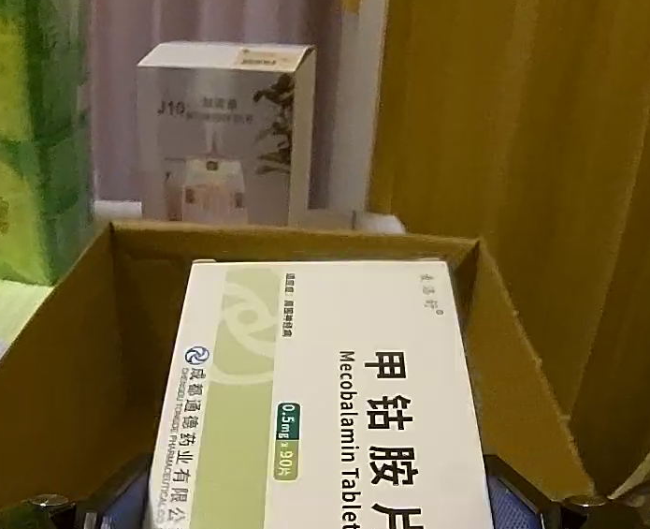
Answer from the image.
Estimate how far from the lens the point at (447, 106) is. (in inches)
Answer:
about 27.4 inches
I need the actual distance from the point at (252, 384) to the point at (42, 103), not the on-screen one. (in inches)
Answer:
about 17.3 inches
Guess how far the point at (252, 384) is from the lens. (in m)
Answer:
about 0.141 meters
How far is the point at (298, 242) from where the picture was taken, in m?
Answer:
about 0.377 meters
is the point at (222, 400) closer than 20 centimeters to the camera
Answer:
yes
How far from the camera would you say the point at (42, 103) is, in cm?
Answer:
about 50.1 centimeters
